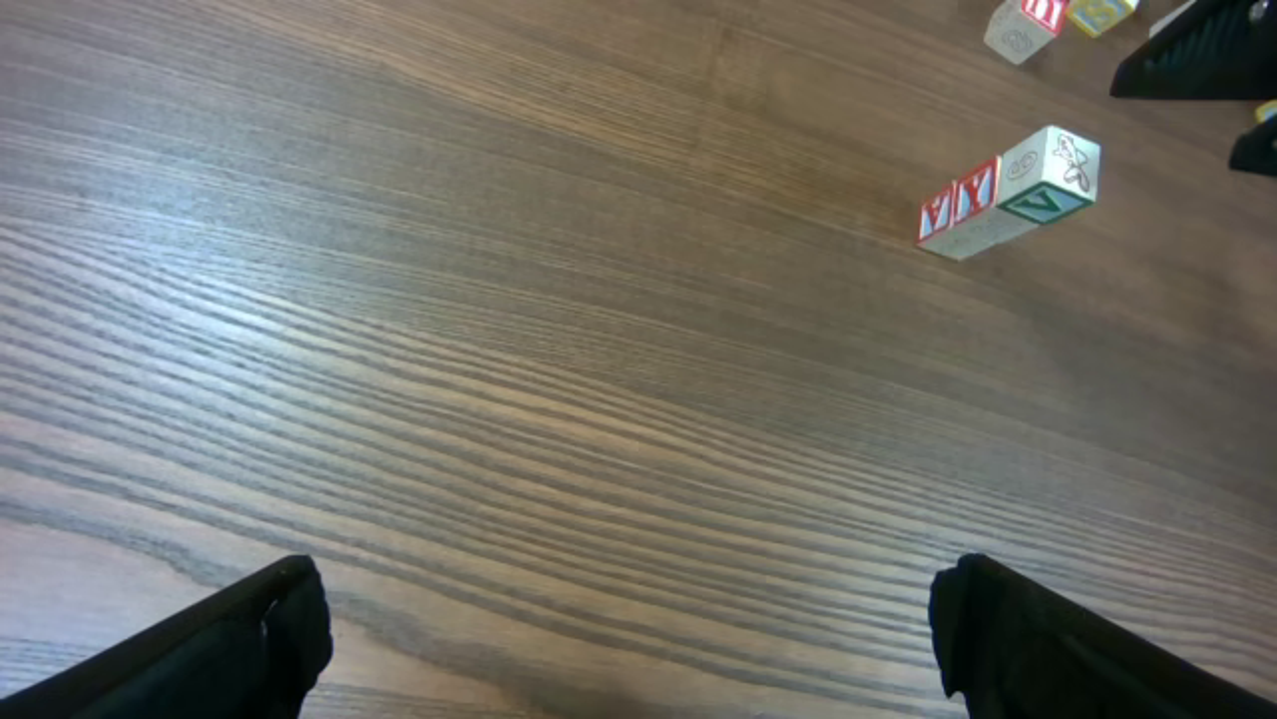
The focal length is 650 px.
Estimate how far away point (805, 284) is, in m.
0.351
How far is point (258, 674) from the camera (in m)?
0.081
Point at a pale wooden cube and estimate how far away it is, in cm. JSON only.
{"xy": [1026, 38], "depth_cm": 40.5}
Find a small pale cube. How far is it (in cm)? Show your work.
Pixel: (1052, 160)
Edges: (1045, 221), (1055, 126)
Apparent span = sqrt((1055 - 1045)^2 + (221 - 126)^2) = 96 px
Physical span ≈ 4.4 cm
Distance from the camera = focal length * physical span / apparent span = 650 * 4.4 / 96 = 29.8 cm
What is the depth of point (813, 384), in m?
0.340
